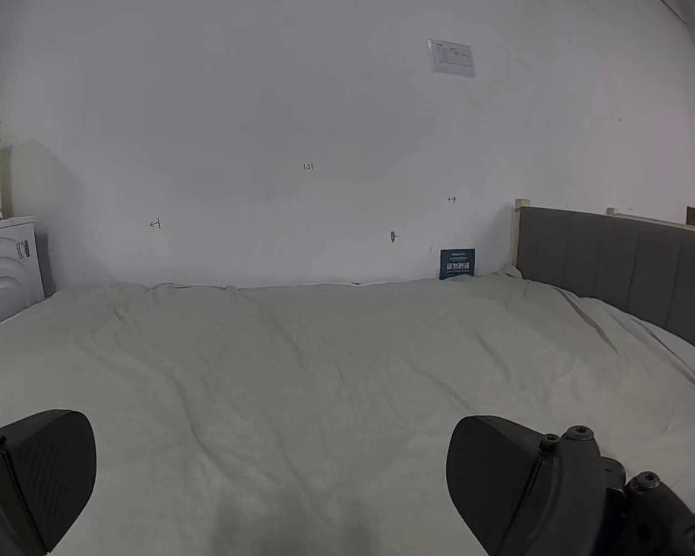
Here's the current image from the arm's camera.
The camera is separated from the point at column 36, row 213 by 97.5 centimeters.
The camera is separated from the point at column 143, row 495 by 26.9 centimeters.
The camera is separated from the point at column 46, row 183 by 95.5 centimeters.
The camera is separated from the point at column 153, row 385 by 48.2 centimeters.
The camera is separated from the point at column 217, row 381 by 53.3 centimeters.
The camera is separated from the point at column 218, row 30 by 96.1 centimeters.
